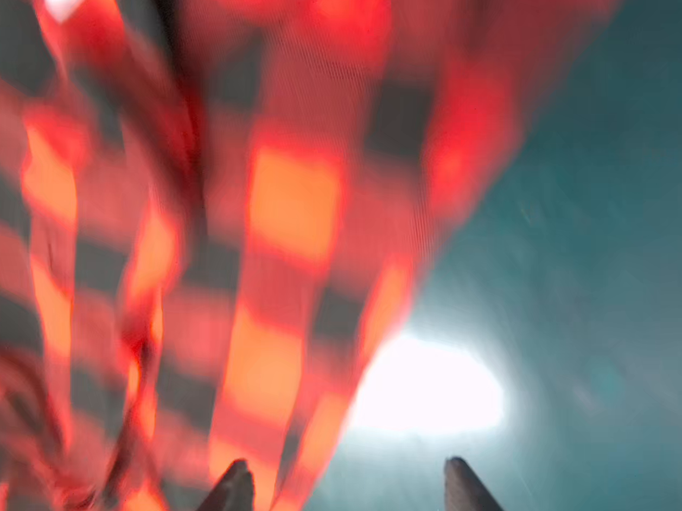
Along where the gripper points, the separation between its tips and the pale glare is 8 cm.
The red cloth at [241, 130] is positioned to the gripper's left.
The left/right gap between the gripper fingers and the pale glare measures 5 cm to the right.
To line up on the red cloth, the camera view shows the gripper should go up.
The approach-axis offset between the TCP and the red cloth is 12 cm.
